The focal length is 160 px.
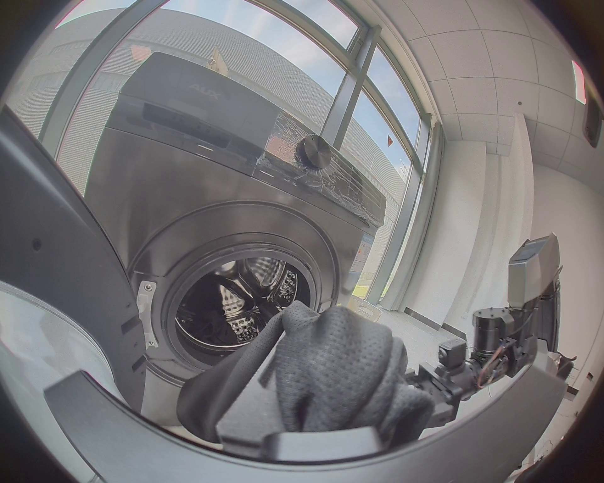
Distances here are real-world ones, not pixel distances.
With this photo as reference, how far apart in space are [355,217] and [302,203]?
15.0 cm

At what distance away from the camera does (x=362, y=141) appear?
1.212m

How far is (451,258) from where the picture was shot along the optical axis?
1709mm

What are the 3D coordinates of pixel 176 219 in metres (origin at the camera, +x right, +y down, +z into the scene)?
(-0.159, -0.027, 0.176)

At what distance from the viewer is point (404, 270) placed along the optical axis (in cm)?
187.0

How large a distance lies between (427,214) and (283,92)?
2162 mm

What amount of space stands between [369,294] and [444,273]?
1.103 metres

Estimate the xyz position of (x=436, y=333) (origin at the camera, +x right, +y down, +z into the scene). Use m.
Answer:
(1.755, 1.211, 1.558)

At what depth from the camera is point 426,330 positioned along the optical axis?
1.604m

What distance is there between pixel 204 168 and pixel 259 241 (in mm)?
135

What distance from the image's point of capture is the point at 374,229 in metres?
0.424

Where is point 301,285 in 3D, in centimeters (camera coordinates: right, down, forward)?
(-0.2, 10.2, 36.9)

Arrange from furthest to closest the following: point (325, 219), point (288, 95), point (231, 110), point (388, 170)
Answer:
point (388, 170) → point (288, 95) → point (325, 219) → point (231, 110)

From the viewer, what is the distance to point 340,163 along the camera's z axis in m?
0.299

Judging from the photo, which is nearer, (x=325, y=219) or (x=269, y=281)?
(x=325, y=219)

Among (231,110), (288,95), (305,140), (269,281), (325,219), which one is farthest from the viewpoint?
(288,95)

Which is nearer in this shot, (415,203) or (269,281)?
(269,281)

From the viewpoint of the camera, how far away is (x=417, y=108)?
5.146ft

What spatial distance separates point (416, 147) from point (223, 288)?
2.722 m

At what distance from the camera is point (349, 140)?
1123mm

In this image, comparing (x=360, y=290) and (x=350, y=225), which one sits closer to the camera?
(x=350, y=225)

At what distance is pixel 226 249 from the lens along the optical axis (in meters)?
0.226

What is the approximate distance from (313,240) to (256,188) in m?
0.148
